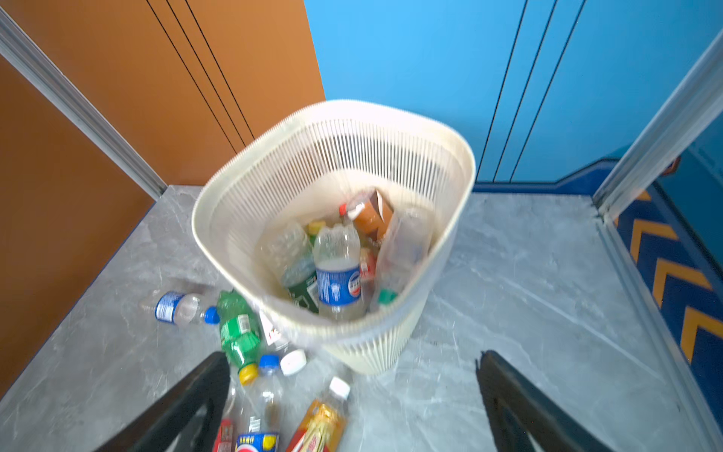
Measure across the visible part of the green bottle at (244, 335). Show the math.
Physical span: about 6.3 cm
Edge pixels: (221, 339), (260, 334)
Span in pixels = sqrt((260 - 221)^2 + (339 - 334)^2) = 39 px
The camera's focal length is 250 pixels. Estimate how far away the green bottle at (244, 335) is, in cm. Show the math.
Distance = focal length * physical span / span in pixels = 250 * 6.3 / 39 = 40.4 cm
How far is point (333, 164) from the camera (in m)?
0.407
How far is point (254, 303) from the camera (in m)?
0.185
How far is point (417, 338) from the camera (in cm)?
43.3
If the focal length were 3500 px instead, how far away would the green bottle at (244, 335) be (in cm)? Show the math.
Distance = focal length * physical span / span in pixels = 3500 * 6.3 / 39 = 565.4 cm
